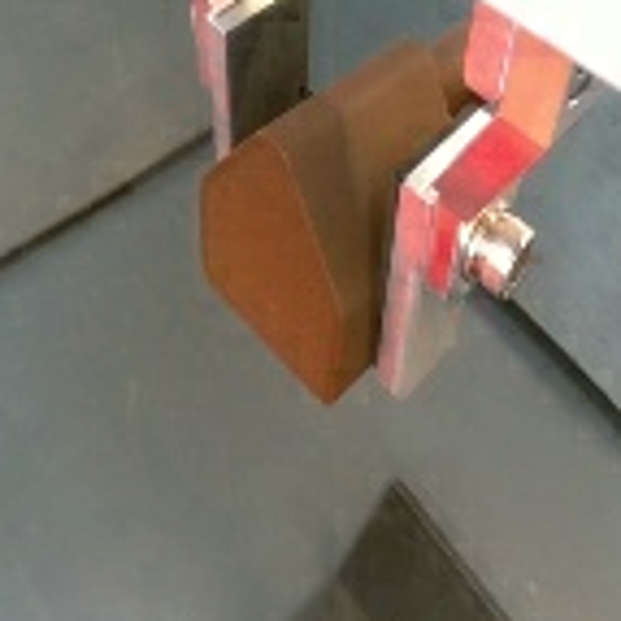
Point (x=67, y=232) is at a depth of 370 mm.
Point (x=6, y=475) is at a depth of 295 mm.
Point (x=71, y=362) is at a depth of 328 mm.
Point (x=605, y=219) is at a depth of 340 mm.
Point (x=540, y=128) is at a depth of 107 mm.
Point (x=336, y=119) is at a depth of 129 mm.
